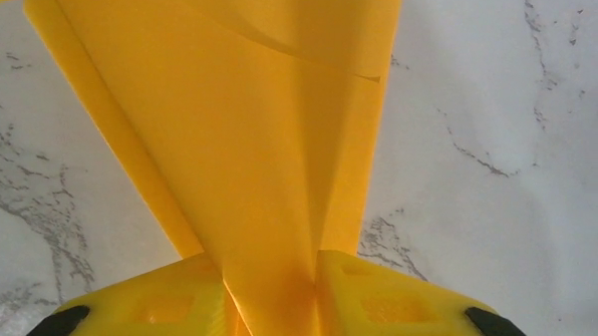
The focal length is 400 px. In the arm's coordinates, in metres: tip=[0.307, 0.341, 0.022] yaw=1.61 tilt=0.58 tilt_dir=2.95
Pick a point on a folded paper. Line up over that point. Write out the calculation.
Folded paper: pixel (258, 73)
Going straight down, the gripper lands at: (280, 269)
Gap right in the picture ≈ -0.006 m
Gap up in the picture ≈ 0.047 m
Picture right, in the arm's axes = (cos(yaw), sin(yaw)) = (cos(1.61), sin(1.61)) = (-0.039, 0.999)
Picture up, in the arm's axes = (-sin(yaw), cos(yaw)) = (-0.999, -0.039)
Move = gap right × picture right + gap up × picture up = -0.006 × (-0.039, 0.999) + 0.047 × (-0.999, -0.039) = (-0.047, -0.008) m
Goal = tip + move = (0.307, 0.341) + (-0.047, -0.008) = (0.260, 0.333) m
Length of the move = √((-0.047)² + (-0.008)²) = 0.048 m
Lined up to begin with (within 0.02 m)? 0.048 ≥ 0.02, so no
